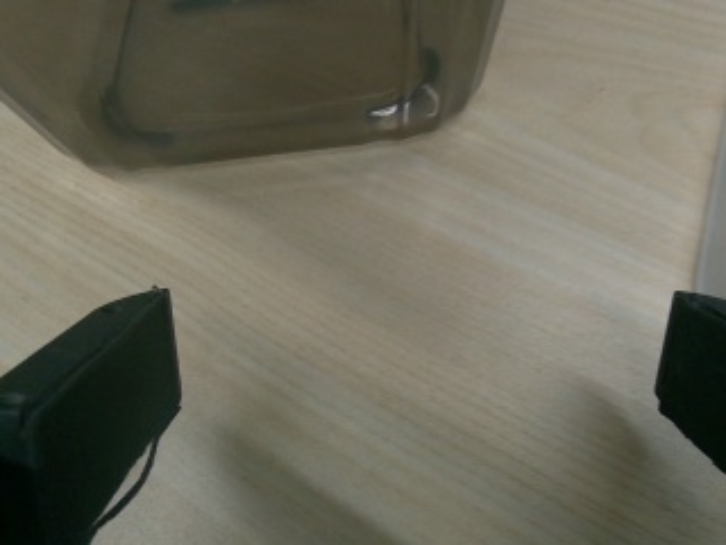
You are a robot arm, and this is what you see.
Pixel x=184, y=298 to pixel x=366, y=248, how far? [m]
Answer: Approximately 0.048 meters.
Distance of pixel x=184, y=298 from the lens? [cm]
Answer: Close to 12.6 centimeters.
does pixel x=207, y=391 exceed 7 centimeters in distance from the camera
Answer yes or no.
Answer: Yes.
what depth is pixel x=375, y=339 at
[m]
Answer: That's 0.117 meters.
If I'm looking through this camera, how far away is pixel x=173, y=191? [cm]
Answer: Around 14.1 centimeters.
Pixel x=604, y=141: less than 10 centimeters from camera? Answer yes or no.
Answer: No.
